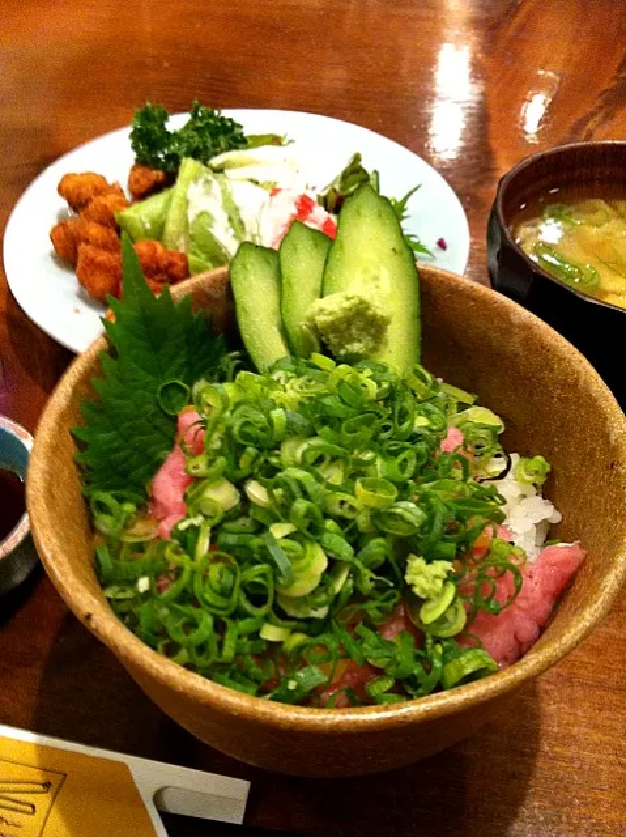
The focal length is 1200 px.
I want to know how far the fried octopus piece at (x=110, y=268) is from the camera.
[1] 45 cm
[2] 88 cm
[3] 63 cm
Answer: [1] 45 cm
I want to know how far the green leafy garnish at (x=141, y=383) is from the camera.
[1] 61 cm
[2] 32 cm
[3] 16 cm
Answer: [2] 32 cm
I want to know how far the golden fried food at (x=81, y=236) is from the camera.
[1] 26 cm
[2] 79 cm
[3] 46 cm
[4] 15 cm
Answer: [3] 46 cm
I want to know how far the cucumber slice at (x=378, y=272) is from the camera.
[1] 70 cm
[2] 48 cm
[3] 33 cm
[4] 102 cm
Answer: [3] 33 cm
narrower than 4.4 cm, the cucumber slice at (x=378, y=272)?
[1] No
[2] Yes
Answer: [2] Yes
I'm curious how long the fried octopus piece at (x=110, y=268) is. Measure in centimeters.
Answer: 4 cm
